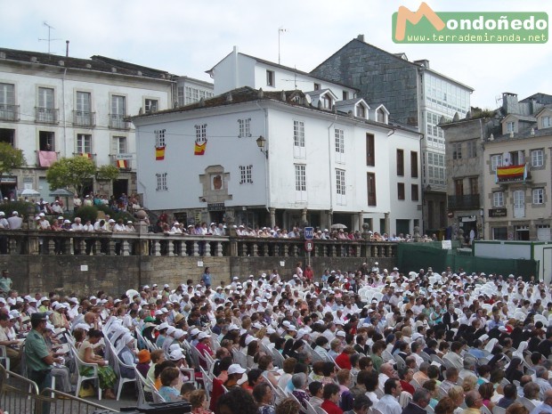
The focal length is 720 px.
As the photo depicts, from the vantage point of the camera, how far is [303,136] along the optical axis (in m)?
37.9

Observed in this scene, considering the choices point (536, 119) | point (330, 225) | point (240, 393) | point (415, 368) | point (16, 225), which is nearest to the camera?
point (240, 393)

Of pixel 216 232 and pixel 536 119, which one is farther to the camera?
pixel 536 119

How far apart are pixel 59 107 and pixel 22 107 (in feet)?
6.97

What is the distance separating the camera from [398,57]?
52.5 metres

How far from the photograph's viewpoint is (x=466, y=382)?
935 cm

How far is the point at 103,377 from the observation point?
11242 millimetres

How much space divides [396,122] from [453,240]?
12.3 metres

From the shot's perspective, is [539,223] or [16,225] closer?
[16,225]

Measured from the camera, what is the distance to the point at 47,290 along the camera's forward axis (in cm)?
2064

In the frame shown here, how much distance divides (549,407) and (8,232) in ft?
51.6

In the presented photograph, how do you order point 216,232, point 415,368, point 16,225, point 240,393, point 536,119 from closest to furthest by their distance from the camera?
1. point 240,393
2. point 415,368
3. point 16,225
4. point 216,232
5. point 536,119

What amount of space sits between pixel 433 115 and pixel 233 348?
145ft

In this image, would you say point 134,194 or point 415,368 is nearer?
point 415,368

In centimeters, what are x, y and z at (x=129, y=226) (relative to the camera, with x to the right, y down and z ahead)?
(-532, 71, 2631)

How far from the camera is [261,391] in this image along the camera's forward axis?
7438mm

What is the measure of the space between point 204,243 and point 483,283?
11.4 m

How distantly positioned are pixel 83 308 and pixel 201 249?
429 inches

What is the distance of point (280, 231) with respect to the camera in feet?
103

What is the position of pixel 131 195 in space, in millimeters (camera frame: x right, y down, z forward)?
(-8379, -670, 41938)

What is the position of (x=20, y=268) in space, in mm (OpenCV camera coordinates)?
(-7081, 1699, 20031)

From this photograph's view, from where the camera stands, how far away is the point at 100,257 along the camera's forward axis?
22.2m

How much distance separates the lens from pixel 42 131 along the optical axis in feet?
138
